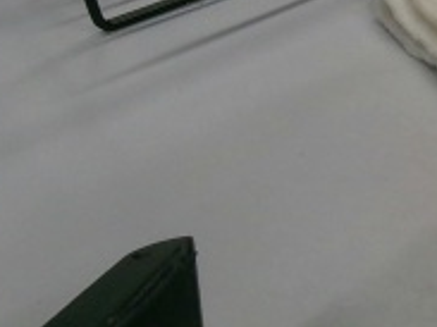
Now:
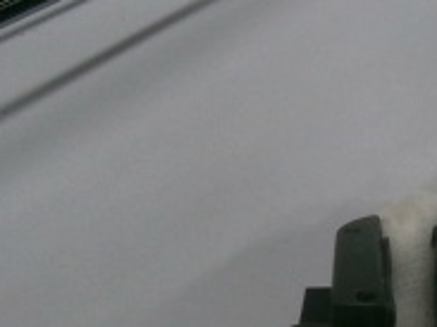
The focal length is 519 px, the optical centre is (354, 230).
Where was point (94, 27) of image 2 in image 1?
[266, 0]
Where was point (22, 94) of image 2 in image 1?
[230, 28]
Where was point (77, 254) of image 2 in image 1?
[267, 100]
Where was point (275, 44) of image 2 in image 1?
[371, 14]
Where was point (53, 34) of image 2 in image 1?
[244, 2]
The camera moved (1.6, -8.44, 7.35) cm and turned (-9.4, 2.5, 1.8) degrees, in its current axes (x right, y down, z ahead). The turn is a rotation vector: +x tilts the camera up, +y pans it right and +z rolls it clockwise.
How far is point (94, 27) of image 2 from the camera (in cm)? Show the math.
Same point in image 1: (266, 0)
Lens distortion: small
Corrected for the turn = (266, 0) rotated by (9.4, -2.5, -1.8) degrees = (224, -110)
Disparity in y = -110 − 27 = -137 px
Pixels from centre = -110 − 230 = -340 px
Depth = (focal length × move down − pixels from centre × move ahead) ÷ disparity = (519 × (-8.44) − (-340) × 7.35) ÷ (-137) = (-4380.36 − (-2499)) ÷ (-137) = -1881.36 ÷ (-137) = 13.7 cm
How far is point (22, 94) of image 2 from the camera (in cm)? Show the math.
Same point in image 1: (230, 28)
Lens distortion: small
Corrected for the turn = (230, 28) rotated by (9.4, -2.5, -1.8) degrees = (186, -76)
Disparity in y = -76 − 94 = -170 px
Pixels from centre = -76 − 230 = -306 px
Depth = (focal length × move down − pixels from centre × move ahead) ÷ disparity = (519 × (-8.44) − (-306) × 7.35) ÷ (-170) = (-4380.36 − (-2249.1)) ÷ (-170) = -2131.26 ÷ (-170) = 12.5 cm
